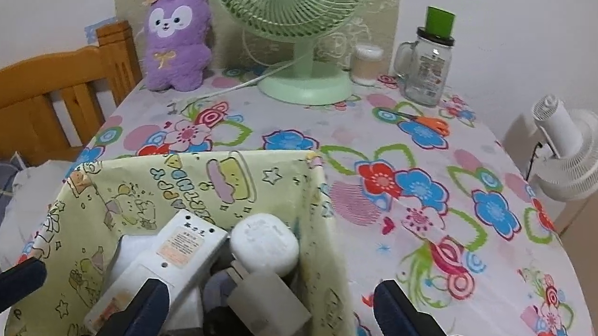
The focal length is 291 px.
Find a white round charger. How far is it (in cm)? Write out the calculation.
Position in the image: (266, 242)
Endpoints: (240, 221), (290, 271)
Apparent span = √((290 − 240)² + (271 − 221)²) = 71 px
Actual span ≈ 5.3 cm
Depth = focal length × actual span ÷ apparent span = 291 × 5.3 ÷ 71 = 21.7 cm
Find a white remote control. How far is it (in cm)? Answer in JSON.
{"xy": [174, 254], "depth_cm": 19.5}
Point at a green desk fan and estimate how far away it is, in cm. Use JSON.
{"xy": [296, 0], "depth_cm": 29.4}
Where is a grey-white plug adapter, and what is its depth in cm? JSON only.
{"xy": [273, 304], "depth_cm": 16.8}
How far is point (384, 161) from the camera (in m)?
0.346
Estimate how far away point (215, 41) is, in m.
0.522
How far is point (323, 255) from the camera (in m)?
0.157
